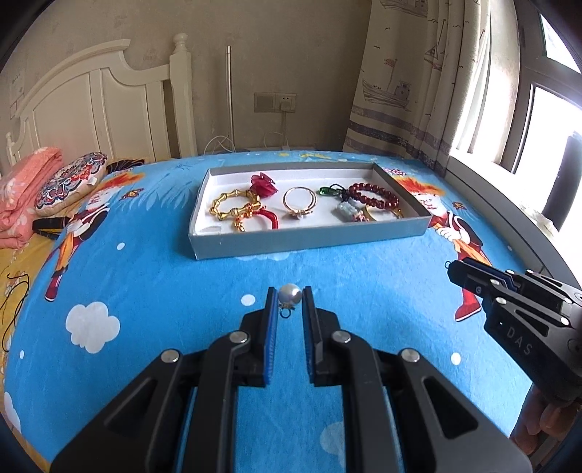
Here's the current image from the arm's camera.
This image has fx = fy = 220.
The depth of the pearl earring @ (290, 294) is 0.116 m.
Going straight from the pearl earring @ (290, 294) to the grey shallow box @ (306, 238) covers 0.118 m.
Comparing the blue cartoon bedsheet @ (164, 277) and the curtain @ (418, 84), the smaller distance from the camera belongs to the blue cartoon bedsheet.
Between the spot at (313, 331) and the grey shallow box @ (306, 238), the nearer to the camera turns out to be the spot at (313, 331).
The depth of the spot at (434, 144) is 0.439 m.
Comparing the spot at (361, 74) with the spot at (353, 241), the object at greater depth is the spot at (361, 74).
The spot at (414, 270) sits 0.223 m from the camera.
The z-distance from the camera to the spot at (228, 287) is 0.199 m.
